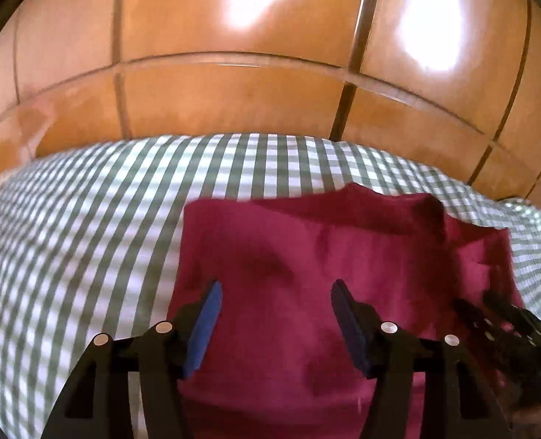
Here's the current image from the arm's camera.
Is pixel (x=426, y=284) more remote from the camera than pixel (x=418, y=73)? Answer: no
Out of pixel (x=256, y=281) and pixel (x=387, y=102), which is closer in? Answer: pixel (x=256, y=281)
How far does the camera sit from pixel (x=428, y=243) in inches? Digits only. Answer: 7.3
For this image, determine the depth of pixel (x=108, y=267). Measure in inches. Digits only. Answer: 6.5
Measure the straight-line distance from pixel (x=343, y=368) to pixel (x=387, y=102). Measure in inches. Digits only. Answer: 14.8
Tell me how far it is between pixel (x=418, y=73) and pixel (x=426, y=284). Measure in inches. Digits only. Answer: 13.2
